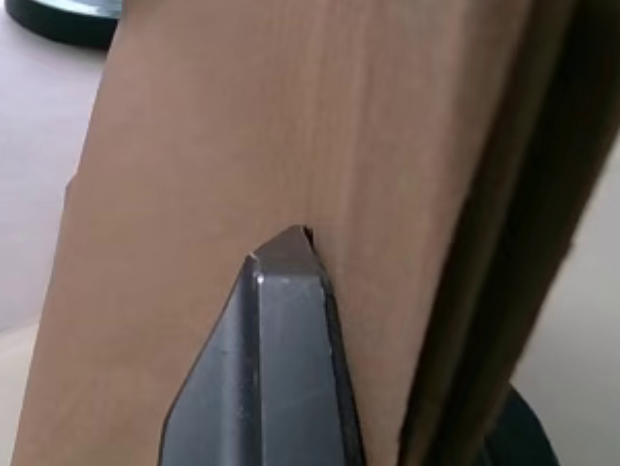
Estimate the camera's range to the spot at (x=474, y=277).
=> 5.9 centimeters from the camera.
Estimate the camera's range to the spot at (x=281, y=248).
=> 8.5 centimeters from the camera.
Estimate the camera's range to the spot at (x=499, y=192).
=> 5.5 centimeters from the camera.
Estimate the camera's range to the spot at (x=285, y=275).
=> 7.6 centimeters from the camera.
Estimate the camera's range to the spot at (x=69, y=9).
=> 37.4 centimeters from the camera.
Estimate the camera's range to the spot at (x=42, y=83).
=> 33.8 centimeters from the camera.
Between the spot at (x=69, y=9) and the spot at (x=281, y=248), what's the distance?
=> Straight line: 32.8 centimeters.
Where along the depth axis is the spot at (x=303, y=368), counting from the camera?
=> I'd estimate 6.8 centimeters.
